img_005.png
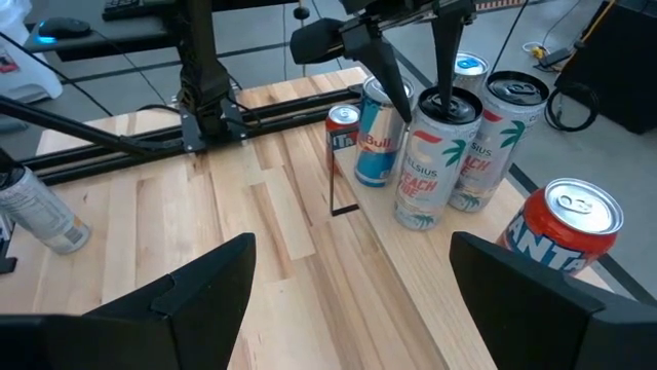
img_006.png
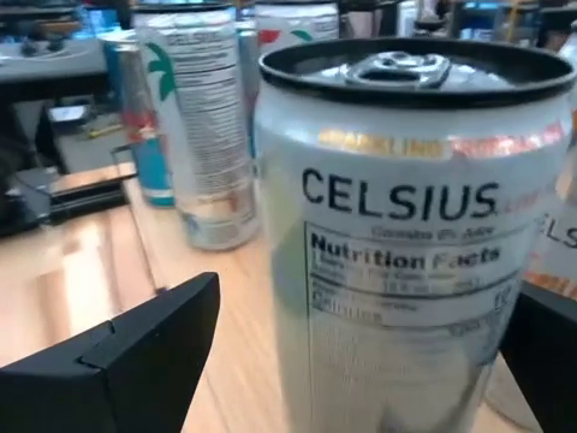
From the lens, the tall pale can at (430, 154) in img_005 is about 284 millimeters away.
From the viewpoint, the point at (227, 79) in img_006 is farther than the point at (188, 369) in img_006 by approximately 145 millimeters.
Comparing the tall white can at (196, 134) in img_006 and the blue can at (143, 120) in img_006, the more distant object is the blue can.
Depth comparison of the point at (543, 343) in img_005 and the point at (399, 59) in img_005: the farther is the point at (399, 59) in img_005.
